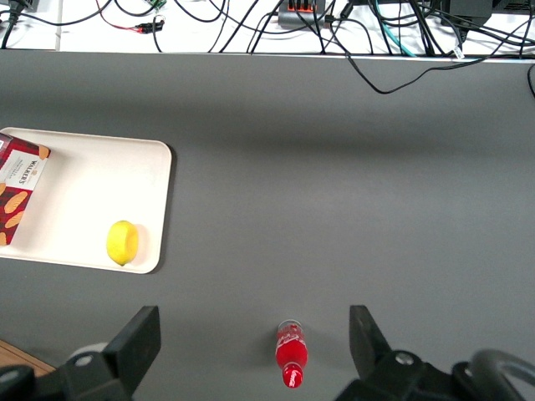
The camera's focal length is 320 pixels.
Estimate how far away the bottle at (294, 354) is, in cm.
49.5
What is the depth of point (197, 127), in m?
0.67
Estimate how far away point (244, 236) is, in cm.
64.4
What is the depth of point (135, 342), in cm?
11.8
